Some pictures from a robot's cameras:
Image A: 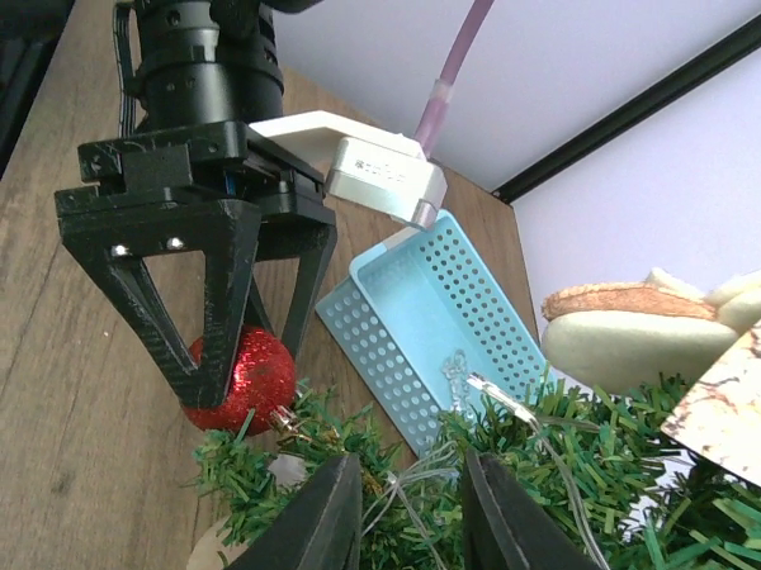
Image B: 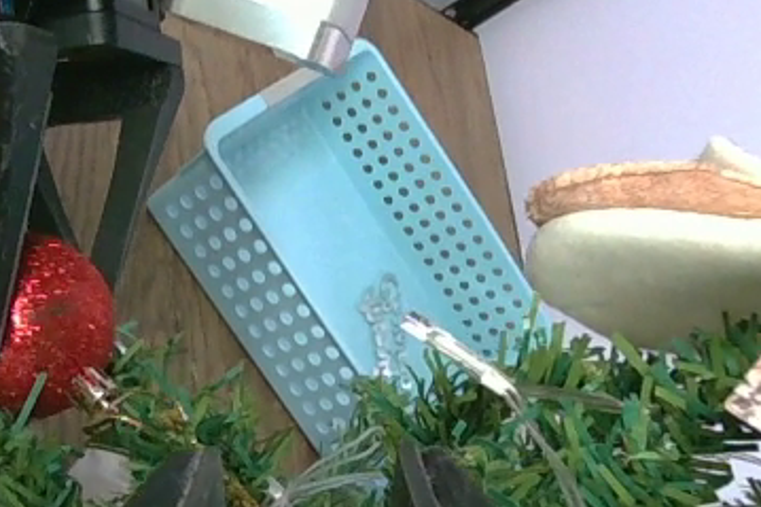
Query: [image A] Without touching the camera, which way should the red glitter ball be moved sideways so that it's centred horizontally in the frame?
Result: Right
